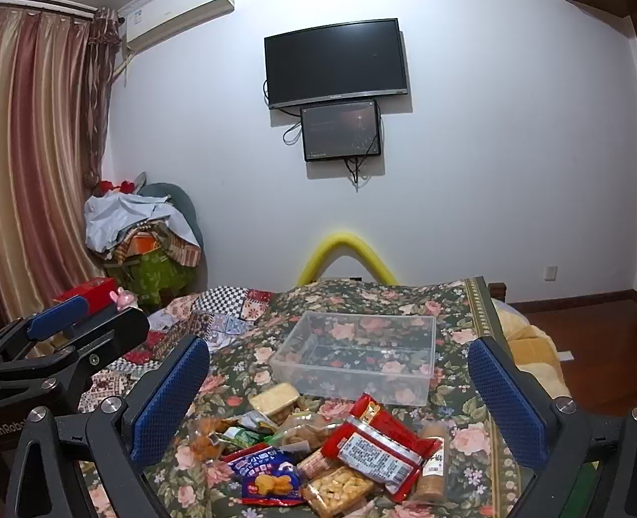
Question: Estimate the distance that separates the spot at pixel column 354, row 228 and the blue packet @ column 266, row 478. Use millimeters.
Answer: About 1453 millimeters.

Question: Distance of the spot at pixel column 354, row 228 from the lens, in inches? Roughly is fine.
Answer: Somewhere near 65 inches.

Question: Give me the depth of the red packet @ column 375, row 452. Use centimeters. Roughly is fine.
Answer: About 29 centimeters from the camera.

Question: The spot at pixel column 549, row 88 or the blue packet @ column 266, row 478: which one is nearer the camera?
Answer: The blue packet @ column 266, row 478 is nearer the lens.

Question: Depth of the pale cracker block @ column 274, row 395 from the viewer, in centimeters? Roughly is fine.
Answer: Somewhere near 45 centimeters.

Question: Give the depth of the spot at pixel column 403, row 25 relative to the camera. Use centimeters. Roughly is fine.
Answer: Estimated at 124 centimeters.

